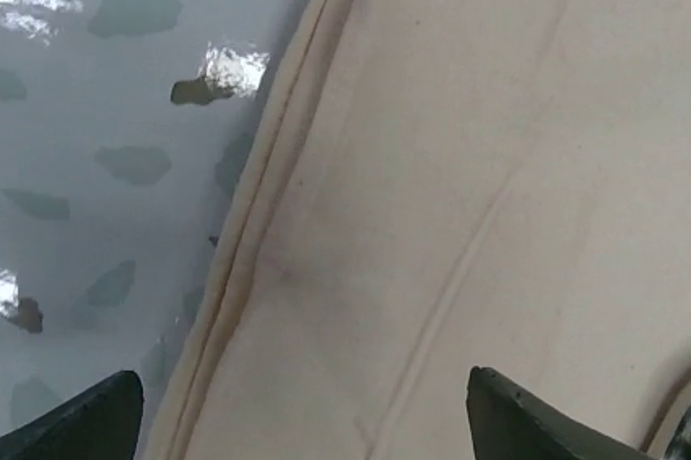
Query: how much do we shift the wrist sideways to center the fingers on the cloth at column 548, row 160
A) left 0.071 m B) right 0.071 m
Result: B) right 0.071 m
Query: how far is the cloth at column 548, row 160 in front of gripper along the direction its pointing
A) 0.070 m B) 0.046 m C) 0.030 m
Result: A) 0.070 m
